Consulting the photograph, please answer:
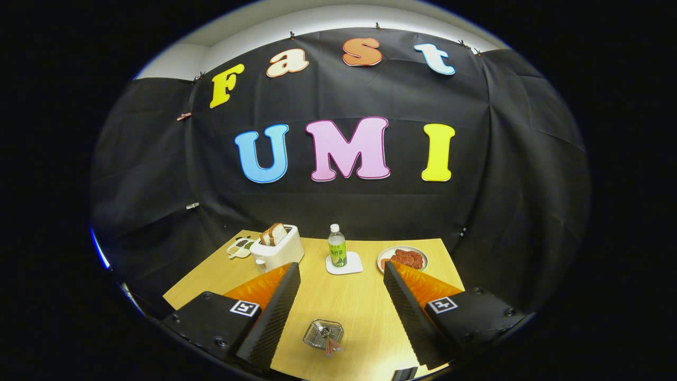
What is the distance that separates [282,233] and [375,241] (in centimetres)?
44.3

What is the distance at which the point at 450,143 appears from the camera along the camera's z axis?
65.5 cm

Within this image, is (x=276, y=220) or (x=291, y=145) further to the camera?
(x=276, y=220)

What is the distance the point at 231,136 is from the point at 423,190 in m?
1.07

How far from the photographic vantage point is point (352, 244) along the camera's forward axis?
809mm

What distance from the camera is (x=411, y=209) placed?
31.67 inches

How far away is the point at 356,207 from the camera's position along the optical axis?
83.5 cm

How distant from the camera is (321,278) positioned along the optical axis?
58.4 centimetres

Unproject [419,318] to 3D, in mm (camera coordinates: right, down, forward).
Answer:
(40, 72, 62)

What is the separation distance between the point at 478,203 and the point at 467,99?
63.9 cm

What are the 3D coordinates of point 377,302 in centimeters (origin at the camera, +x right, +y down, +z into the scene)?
(10.8, 37.5, 43.9)

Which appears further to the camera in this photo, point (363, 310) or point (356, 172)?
point (356, 172)

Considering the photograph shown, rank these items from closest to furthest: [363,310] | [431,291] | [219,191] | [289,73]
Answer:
[431,291]
[363,310]
[289,73]
[219,191]

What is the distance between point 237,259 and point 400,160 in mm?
945

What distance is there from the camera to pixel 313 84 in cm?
62.5

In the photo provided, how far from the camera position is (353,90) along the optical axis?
2.040ft

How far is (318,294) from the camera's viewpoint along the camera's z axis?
0.50 m

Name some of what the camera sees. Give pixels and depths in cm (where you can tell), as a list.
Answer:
- white toaster (277, 251): 53.9 cm
- green-labelled bottle (337, 246): 58.8 cm
- small wire cutlery holder (321, 333)
- small divided dish (239, 247): 78.2 cm
- white plate (386, 255): 66.8 cm
- wooden table (365, 307): 42.7 cm
